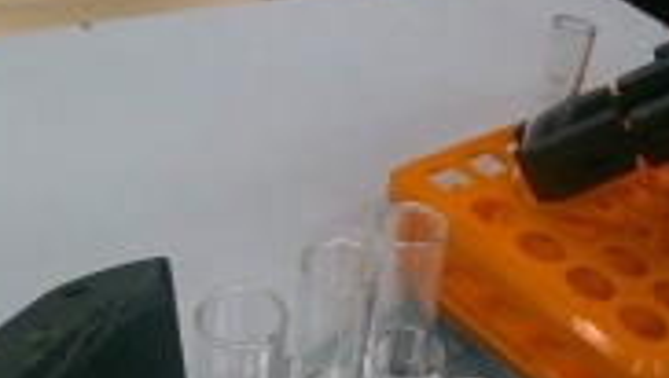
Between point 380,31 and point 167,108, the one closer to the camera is point 167,108.
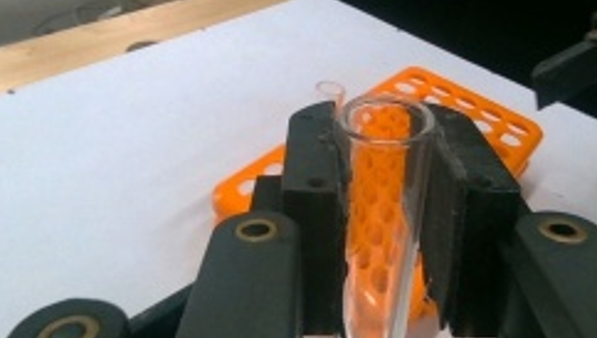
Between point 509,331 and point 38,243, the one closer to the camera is point 509,331.
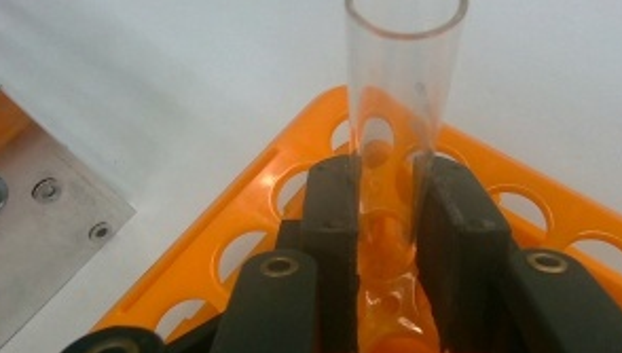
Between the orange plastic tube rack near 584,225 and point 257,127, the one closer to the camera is the orange plastic tube rack near 584,225.
